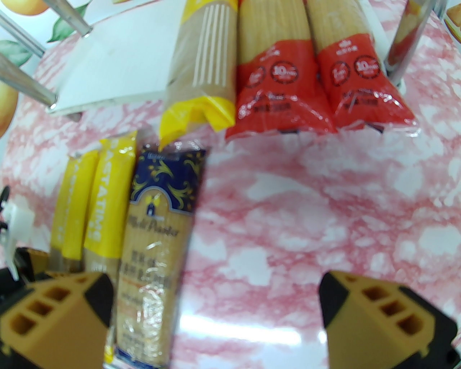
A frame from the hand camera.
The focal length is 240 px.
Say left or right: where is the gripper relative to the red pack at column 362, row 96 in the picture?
left
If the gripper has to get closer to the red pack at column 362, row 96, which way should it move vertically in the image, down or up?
up
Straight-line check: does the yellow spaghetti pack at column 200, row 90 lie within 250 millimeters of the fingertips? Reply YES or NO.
YES
